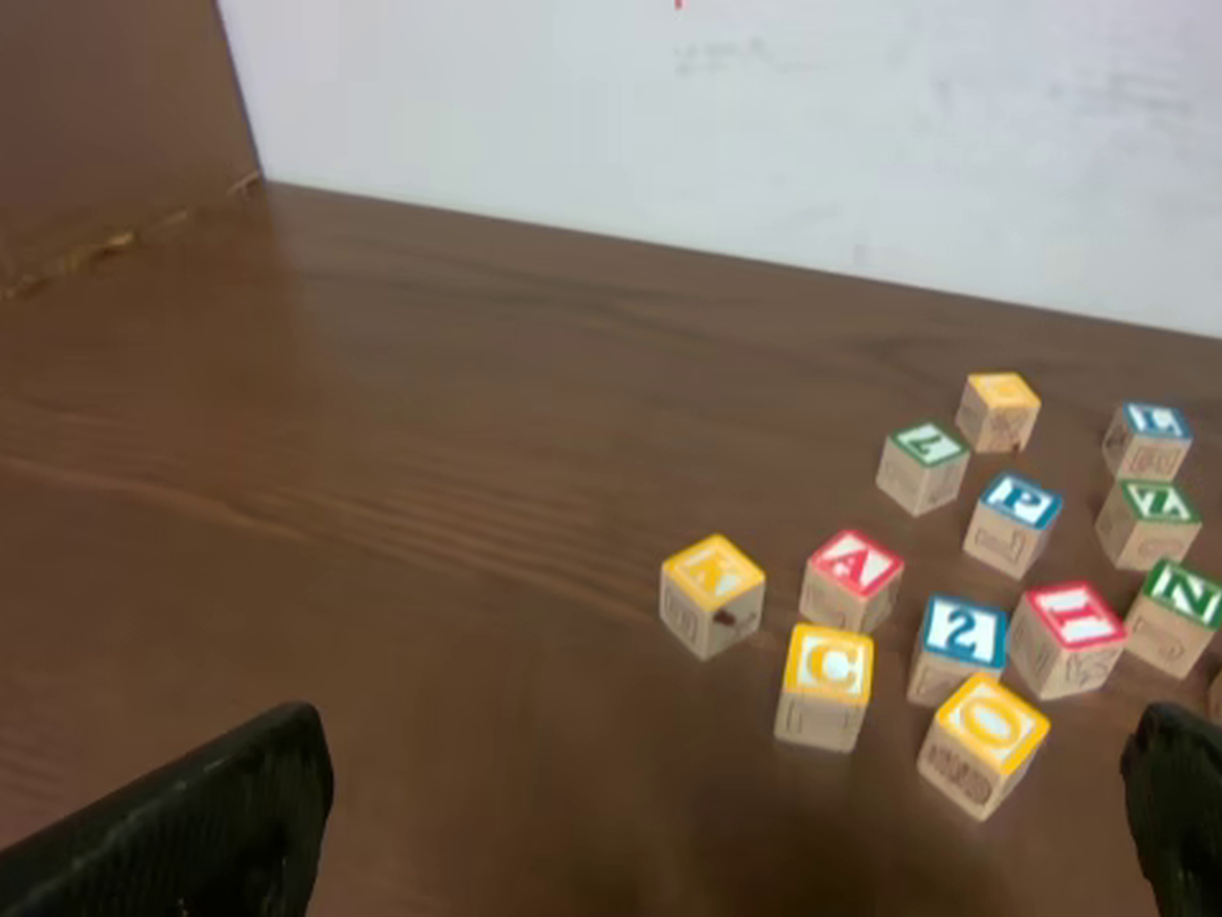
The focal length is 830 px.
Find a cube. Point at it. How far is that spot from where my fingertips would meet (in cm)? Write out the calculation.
Where the fingertips would meet: pixel (712, 752), depth ≈ 9.5 cm
Cube: pixel (989, 729), depth ≈ 27.4 cm
Forward = object depth - fingertip depth = 27.4 - 9.5 = 17.9 cm
Right of the fingertips ≈ 9.0 cm
Down from the fingertips ≈ 5.6 cm
Total distance = sqrt(forward^2 + right^2 + down^2) = sqrt(17.9^2 + 9.0^2 + 5.6^2) = 20.8 cm
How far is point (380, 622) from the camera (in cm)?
32.8
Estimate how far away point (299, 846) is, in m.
0.089
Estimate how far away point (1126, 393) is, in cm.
50.2
